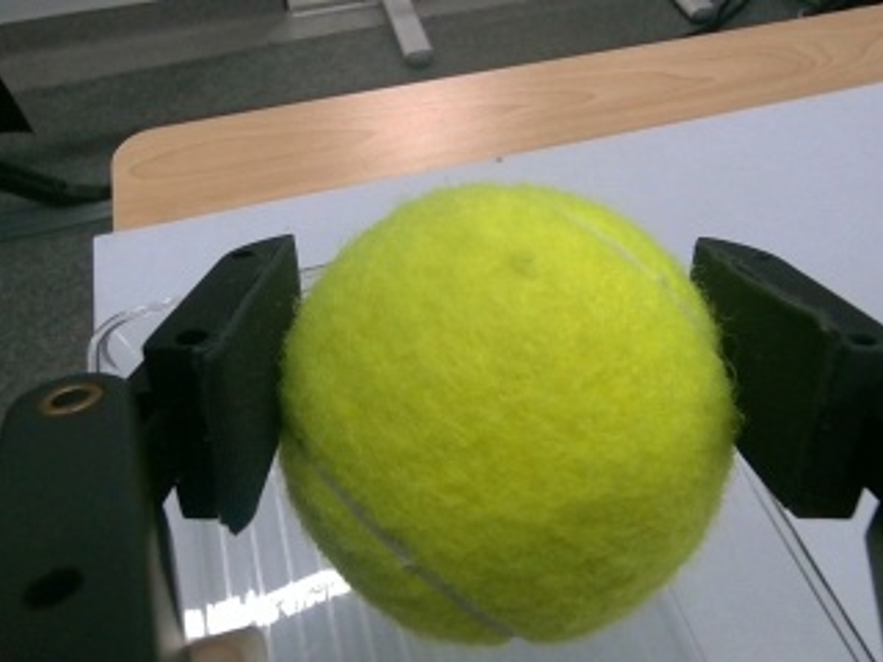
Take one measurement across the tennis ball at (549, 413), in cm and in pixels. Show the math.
Physical size: about 6.8 cm
Endpoints: (285, 413), (735, 413)
Size in pixels = 735 - 285 = 450 px
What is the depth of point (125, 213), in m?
0.32
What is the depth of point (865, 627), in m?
0.20
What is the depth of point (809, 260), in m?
0.29
